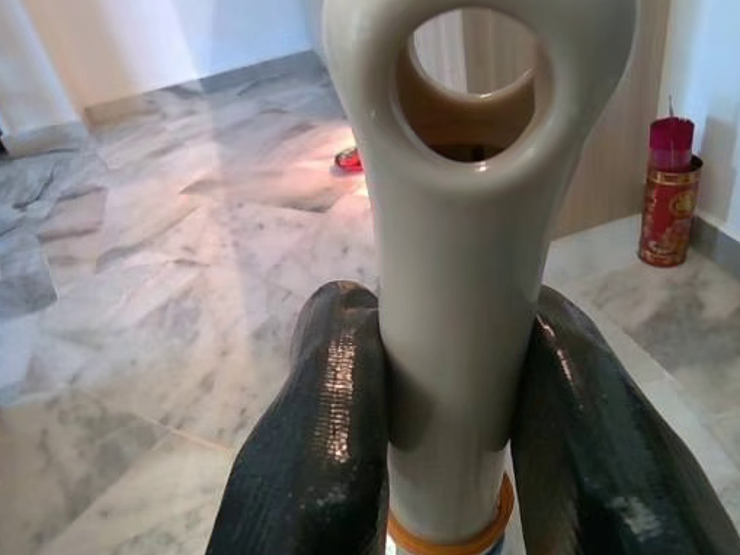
Measured from the camera, the point at (x=406, y=241) is 67 millimeters away.
The distance from the camera to the point at (x=352, y=365) comes out to 72 millimeters.
The point at (x=477, y=477) lies at roughly 90 millimeters from the camera.
The picture puts the point at (x=130, y=493) at a depth of 1022 millimeters.
The direct distance between the point at (x=380, y=330) and the point at (x=477, y=477) works out to 30 millimeters.
Measured from the camera, the point at (x=423, y=535) is 103 millimeters away.
